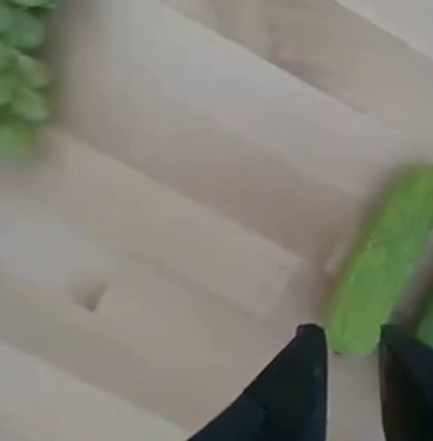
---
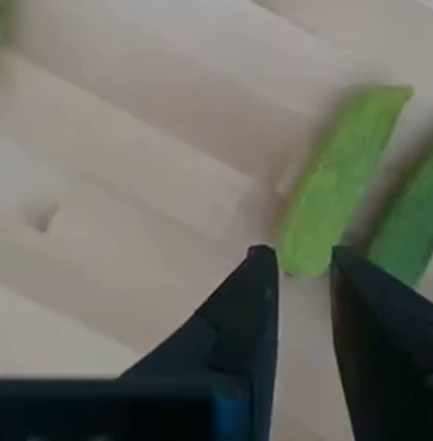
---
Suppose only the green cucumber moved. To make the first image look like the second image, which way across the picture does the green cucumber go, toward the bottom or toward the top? toward the top
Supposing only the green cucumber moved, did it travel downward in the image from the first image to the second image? no
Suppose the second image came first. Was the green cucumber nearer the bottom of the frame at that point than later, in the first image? no
